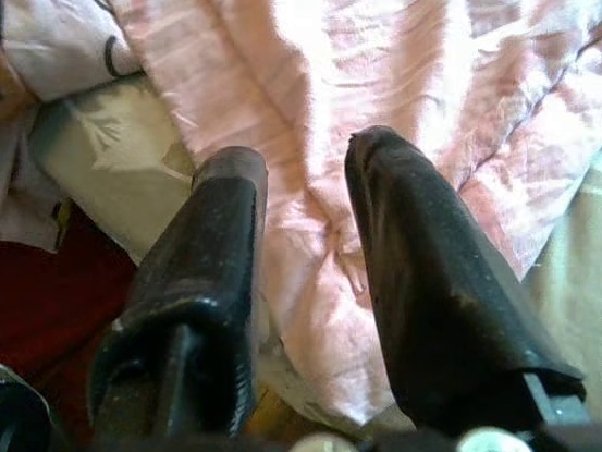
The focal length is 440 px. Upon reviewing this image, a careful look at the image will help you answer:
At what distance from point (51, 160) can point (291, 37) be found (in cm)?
18.6

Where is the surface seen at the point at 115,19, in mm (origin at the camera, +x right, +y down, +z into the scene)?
(-110, -123, 252)

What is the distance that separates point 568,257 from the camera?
0.204 meters

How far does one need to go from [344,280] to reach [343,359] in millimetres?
34

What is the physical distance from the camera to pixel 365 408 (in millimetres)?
180

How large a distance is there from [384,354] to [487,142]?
5.86 inches

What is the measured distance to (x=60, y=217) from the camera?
0.359 metres

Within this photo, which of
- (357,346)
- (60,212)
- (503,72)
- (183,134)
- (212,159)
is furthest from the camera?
(60,212)

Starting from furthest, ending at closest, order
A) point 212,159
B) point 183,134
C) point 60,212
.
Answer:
point 60,212 → point 183,134 → point 212,159

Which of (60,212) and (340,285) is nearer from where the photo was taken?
(340,285)

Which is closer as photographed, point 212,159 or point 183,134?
point 212,159

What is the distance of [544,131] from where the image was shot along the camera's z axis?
0.672ft

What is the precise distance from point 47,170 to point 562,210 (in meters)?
0.312

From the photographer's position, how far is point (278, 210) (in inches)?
8.43

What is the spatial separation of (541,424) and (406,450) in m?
0.024

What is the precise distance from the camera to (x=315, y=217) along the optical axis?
208 millimetres

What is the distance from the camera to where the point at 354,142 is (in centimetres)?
10.9

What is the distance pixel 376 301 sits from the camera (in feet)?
0.307

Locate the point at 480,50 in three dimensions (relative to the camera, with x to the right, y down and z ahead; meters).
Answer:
(0.090, -0.088, 0.214)

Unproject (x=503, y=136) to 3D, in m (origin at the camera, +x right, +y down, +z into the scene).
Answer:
(0.097, -0.043, 0.205)

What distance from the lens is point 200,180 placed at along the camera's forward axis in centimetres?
8.8

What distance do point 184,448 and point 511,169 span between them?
0.629ft
